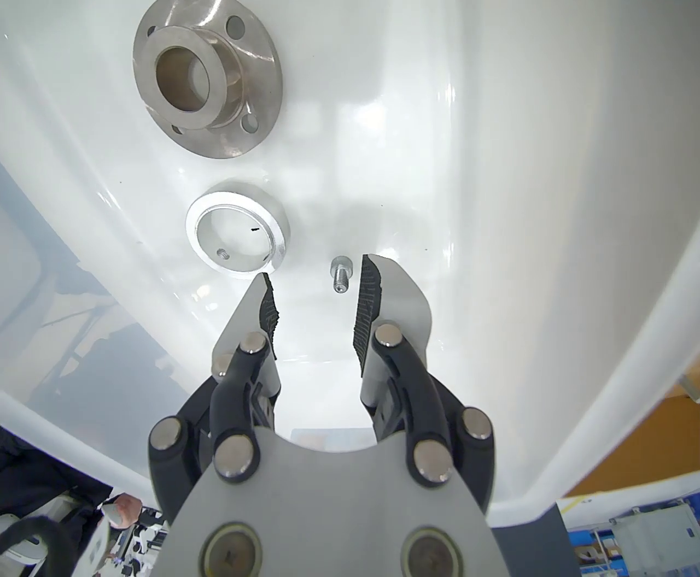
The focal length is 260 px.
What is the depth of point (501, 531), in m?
0.650
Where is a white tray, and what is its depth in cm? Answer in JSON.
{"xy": [547, 229], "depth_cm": 12.3}
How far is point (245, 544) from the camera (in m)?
0.045
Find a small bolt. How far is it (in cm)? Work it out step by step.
Position in the image: (338, 272)
Endpoints: (341, 255), (341, 293)
Apparent size = 293 - 255 = 38 px
Physical size ≈ 2.1 cm
Distance = focal length · physical size / apparent size = 260 · 2.1 / 38 = 14.4 cm
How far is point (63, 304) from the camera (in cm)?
18.3
